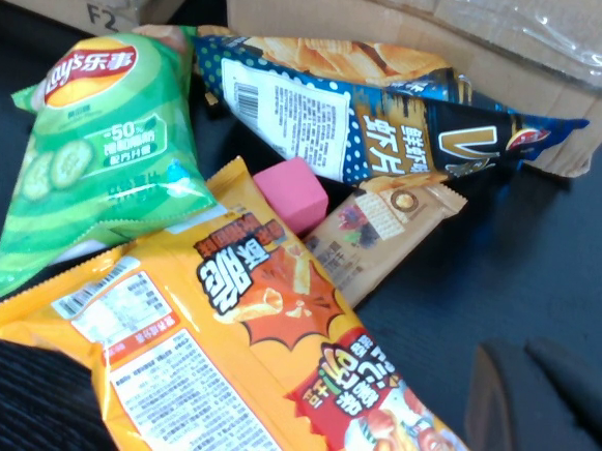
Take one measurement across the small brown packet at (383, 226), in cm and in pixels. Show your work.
True size ≈ 5.4 cm
Edge pixels: (353, 192), (408, 253)
Size in pixels = sqrt((408 - 353)^2 + (253 - 192)^2) = 82 px
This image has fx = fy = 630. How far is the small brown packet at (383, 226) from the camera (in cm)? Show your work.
Depth = focal length * true size / size in pixels = 630 * 5.4 / 82 = 41.5 cm
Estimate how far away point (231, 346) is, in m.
0.308
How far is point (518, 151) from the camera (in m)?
0.373
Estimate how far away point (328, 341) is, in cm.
31.3
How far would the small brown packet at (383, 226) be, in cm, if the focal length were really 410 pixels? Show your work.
Depth = focal length * true size / size in pixels = 410 * 5.4 / 82 = 27.0 cm
